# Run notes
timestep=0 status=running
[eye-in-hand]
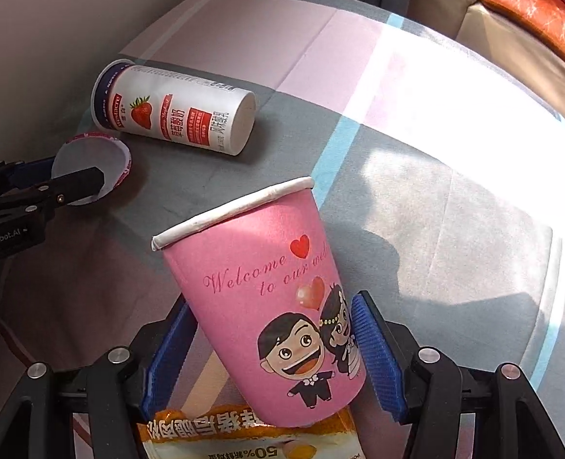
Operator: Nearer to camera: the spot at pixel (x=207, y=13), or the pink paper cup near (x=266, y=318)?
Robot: The pink paper cup near (x=266, y=318)
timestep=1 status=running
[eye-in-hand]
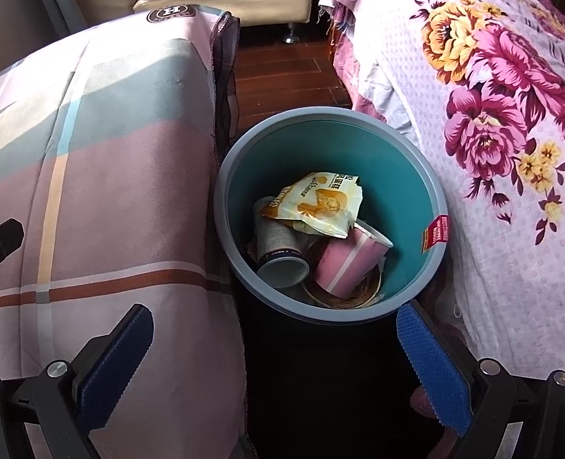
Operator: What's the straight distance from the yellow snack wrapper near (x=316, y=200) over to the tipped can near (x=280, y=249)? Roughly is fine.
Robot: ~0.08 m
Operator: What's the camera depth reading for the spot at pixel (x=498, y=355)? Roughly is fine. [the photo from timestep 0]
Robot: ~0.15 m
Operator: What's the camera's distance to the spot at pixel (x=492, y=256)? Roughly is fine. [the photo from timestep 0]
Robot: ~0.17 m
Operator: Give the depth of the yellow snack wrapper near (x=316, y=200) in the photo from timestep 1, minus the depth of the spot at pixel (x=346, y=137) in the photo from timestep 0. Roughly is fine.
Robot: 0.16 m
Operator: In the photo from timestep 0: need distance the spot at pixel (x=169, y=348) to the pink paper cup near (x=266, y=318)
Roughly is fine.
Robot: ~0.03 m
